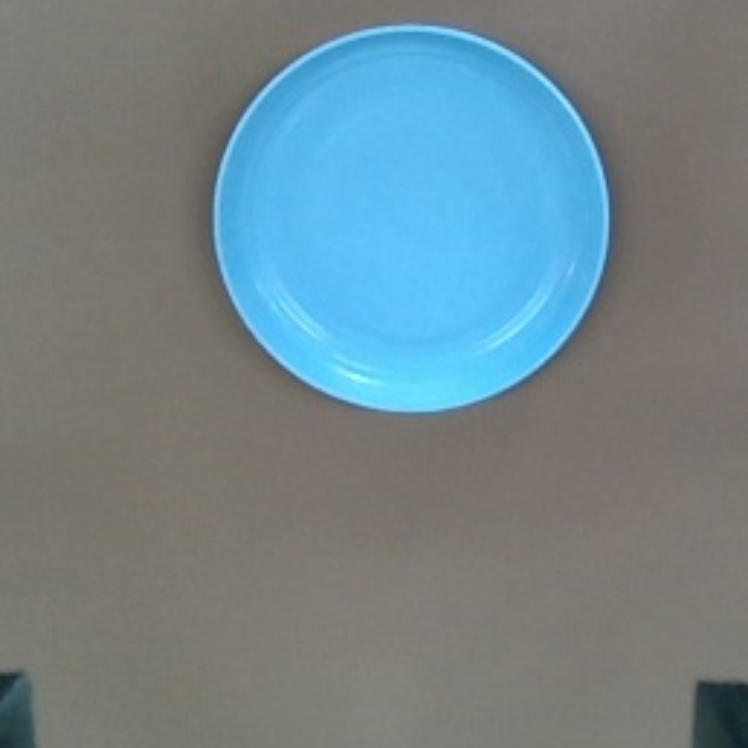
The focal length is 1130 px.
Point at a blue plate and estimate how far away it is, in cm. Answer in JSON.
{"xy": [413, 221], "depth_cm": 58.6}
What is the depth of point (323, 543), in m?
0.64
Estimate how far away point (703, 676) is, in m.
0.67
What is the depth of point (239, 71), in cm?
56.8
